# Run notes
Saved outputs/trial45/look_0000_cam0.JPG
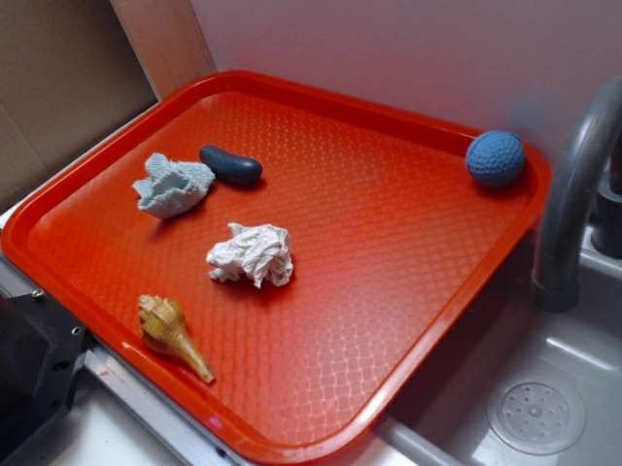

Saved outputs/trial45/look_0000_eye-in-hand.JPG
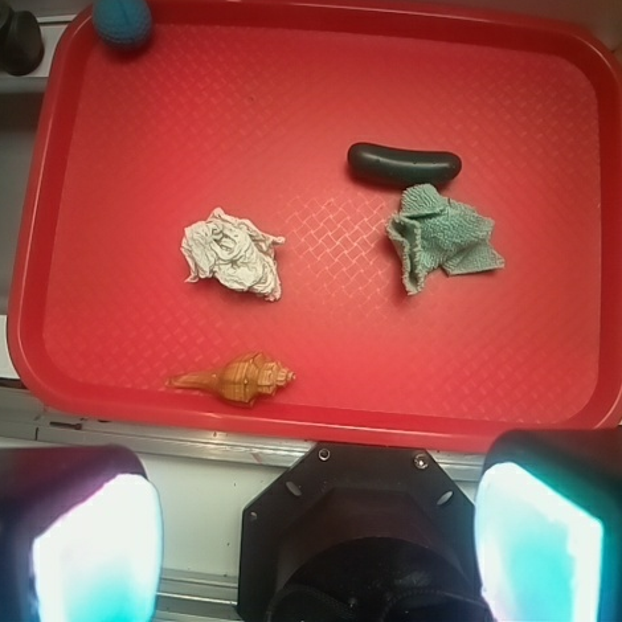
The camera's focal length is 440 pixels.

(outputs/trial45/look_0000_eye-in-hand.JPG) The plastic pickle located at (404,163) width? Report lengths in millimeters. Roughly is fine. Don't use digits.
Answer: Twenty-four millimetres.
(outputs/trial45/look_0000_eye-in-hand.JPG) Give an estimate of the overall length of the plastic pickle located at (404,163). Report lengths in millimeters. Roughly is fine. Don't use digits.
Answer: Seventy-three millimetres.
